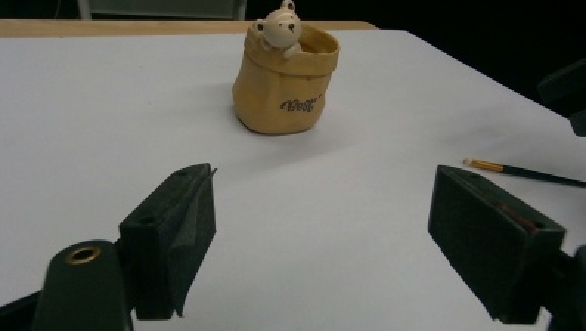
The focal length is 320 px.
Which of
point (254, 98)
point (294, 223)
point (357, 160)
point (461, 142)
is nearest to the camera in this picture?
point (294, 223)

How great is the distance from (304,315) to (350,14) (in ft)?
4.345

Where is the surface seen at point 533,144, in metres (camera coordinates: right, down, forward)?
(0.301, -0.027, 0.400)

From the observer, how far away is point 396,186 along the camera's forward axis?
275 millimetres

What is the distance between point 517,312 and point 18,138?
285mm

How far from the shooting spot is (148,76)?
1.046 feet

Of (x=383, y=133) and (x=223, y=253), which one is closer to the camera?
(x=223, y=253)

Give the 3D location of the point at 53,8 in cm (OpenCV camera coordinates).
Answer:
(-106.8, -70.2, 142.3)

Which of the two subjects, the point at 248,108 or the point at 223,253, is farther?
the point at 248,108

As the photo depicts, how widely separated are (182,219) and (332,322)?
0.131m

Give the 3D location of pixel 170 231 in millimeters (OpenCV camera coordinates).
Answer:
(-26, 14, 68)

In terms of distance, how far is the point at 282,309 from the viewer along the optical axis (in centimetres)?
17.0

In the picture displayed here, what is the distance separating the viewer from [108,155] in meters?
0.225

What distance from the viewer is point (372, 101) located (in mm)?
391

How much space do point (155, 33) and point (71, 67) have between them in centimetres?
15.8

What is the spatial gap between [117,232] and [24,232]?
0.045 metres

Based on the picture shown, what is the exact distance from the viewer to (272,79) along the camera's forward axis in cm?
25.1

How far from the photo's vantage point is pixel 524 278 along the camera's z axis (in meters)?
0.067

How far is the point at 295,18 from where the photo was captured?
22.7 cm

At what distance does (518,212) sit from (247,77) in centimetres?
22.9

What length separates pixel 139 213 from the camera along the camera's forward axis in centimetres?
6.8

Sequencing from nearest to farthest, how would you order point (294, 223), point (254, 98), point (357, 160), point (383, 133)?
1. point (294, 223)
2. point (254, 98)
3. point (357, 160)
4. point (383, 133)
